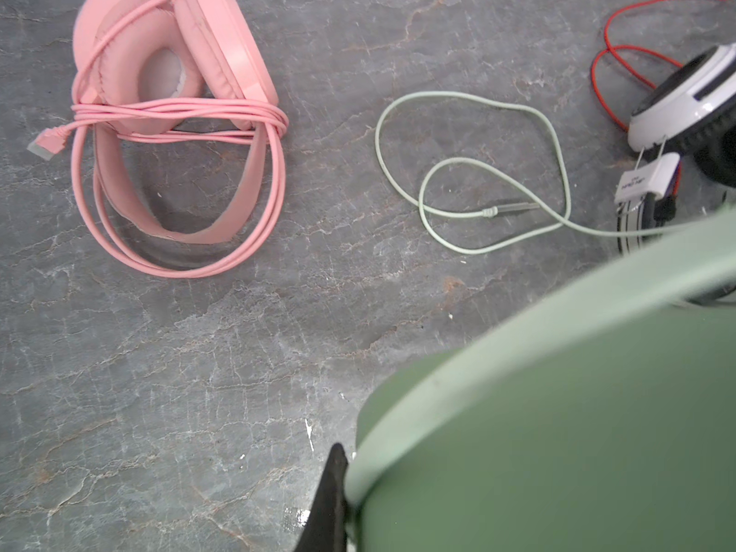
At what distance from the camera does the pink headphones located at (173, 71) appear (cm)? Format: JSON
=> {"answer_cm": 27.5}
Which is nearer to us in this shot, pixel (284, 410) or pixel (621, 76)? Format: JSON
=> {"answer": "pixel (284, 410)"}
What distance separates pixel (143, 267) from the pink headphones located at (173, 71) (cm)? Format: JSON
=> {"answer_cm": 16.8}
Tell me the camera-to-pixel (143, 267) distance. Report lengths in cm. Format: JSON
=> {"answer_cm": 25.2}
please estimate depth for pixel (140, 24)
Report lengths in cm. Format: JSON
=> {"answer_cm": 22.8}
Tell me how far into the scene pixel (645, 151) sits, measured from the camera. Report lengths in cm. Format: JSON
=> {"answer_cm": 31.2}
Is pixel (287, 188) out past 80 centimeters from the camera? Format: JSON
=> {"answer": false}
